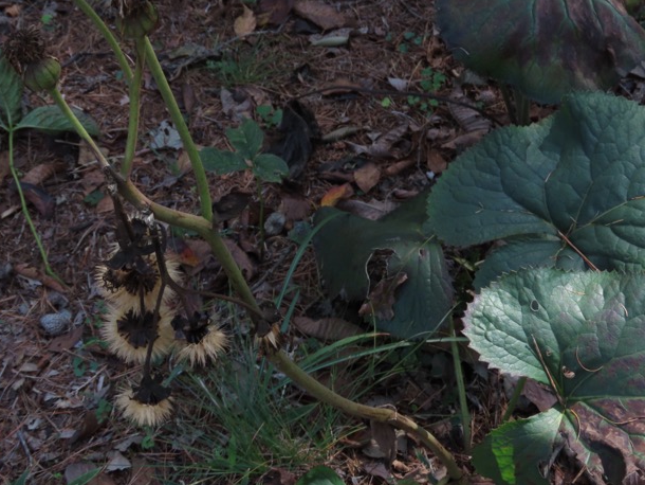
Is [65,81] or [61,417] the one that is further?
[65,81]

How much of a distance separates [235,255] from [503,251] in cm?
100

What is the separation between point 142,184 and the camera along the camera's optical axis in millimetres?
2650

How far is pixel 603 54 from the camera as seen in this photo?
1897 millimetres

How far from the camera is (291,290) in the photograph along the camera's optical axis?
2.36 m

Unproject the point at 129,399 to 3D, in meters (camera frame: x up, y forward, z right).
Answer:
(-0.33, 1.56, -0.41)

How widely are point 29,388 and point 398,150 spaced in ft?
4.73

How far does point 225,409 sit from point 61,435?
1.65 feet

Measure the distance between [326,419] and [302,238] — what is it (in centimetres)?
64

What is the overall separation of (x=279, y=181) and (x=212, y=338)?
84 cm

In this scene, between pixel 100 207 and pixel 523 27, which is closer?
pixel 523 27

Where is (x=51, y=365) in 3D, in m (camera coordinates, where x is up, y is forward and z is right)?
(-0.38, 2.29, -0.84)

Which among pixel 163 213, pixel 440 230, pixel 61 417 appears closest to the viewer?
pixel 163 213

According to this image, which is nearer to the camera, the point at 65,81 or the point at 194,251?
the point at 194,251

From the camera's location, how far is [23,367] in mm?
2296

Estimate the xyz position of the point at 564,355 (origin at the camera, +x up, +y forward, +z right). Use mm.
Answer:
(-220, 1427, 472)

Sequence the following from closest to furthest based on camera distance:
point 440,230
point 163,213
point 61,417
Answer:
point 163,213 < point 440,230 < point 61,417

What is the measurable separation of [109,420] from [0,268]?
0.72m

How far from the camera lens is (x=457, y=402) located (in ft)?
6.80

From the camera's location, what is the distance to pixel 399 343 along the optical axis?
2002 millimetres

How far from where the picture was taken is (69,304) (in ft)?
7.94

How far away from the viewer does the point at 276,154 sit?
103 inches

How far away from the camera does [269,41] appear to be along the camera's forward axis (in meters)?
2.95
